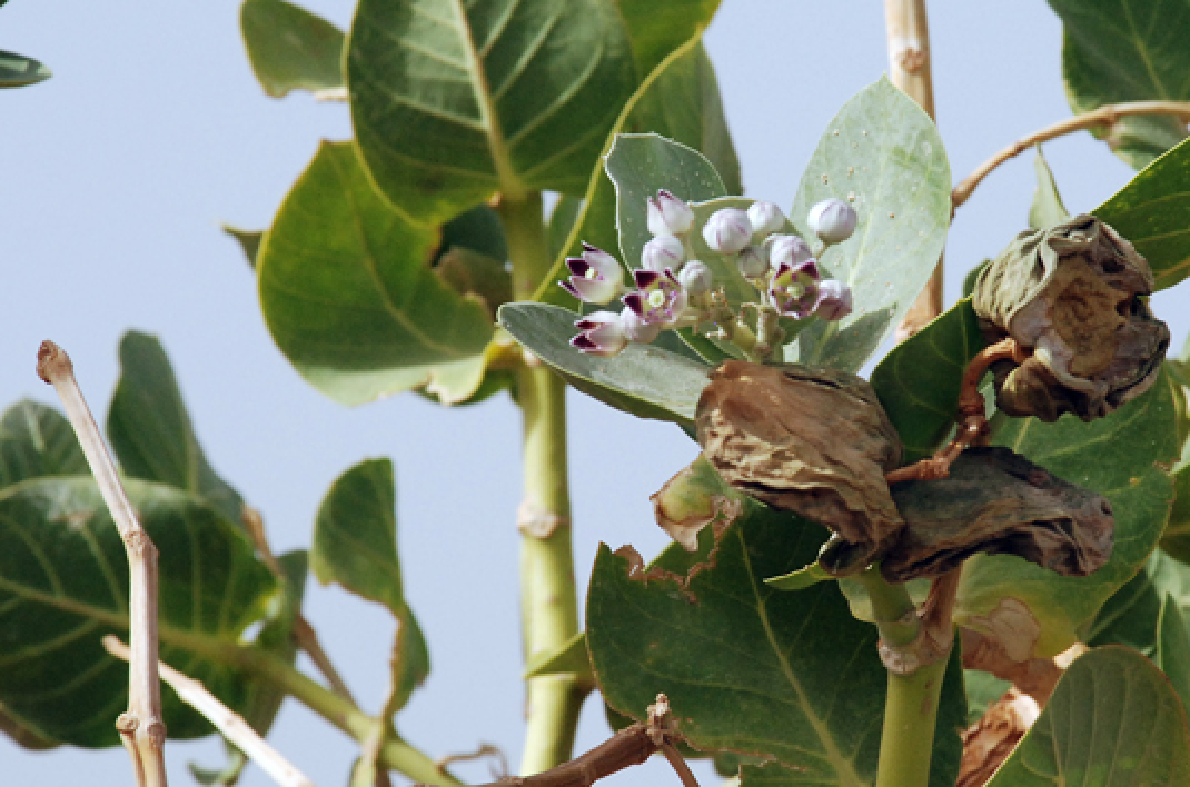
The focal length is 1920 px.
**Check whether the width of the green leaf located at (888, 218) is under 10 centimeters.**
Yes.

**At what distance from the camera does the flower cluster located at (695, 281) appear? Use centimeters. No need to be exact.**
59 centimeters.

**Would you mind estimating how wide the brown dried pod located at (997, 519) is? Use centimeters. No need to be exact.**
3 centimeters.

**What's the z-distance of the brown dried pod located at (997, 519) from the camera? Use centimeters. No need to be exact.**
55 centimeters.

